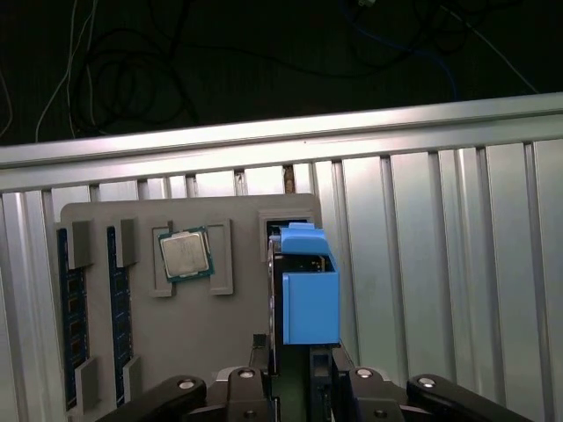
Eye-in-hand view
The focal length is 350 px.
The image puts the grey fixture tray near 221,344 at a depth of 28 centimetres.
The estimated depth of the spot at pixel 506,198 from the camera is 28 centimetres.
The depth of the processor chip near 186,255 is 26 centimetres.
